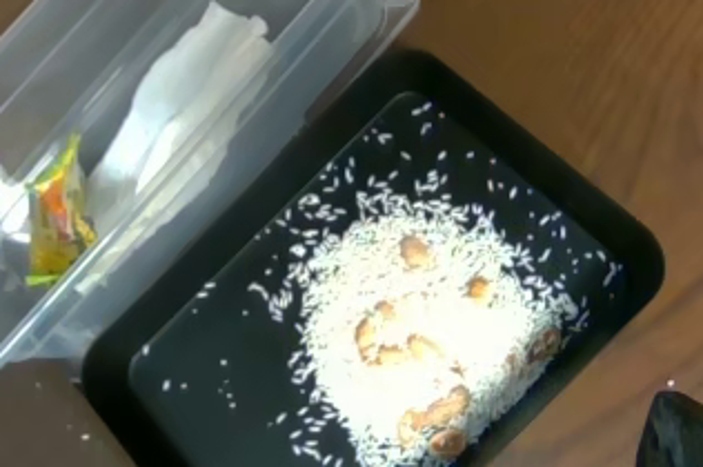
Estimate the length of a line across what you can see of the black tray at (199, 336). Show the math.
Actual size ≈ 19.8 cm
Edges: (233, 205), (490, 459)
Size in the image = sqrt((490 - 233)^2 + (459 - 205)^2) = 361 px
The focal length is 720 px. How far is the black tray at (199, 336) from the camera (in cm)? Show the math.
Distance = focal length * actual size / size in the image = 720 * 19.8 / 361 = 39.5 cm
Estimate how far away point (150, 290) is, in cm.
42.8
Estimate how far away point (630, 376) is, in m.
0.37
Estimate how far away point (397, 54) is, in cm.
43.2
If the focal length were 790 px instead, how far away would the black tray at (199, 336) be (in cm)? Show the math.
Distance = focal length * actual size / size in the image = 790 * 19.8 / 361 = 43.3 cm
